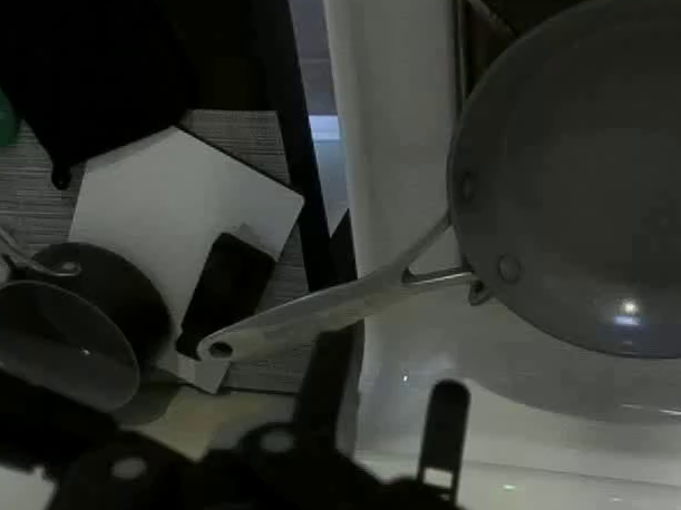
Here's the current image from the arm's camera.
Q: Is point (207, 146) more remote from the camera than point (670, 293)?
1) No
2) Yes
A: 2) Yes
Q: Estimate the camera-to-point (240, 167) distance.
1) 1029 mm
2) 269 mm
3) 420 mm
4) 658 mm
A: 4) 658 mm
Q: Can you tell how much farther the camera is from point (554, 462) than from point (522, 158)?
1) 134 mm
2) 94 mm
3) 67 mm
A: 1) 134 mm
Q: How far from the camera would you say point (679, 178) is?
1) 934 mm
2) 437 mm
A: 2) 437 mm
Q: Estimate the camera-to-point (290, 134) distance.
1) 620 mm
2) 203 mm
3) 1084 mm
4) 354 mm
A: 1) 620 mm
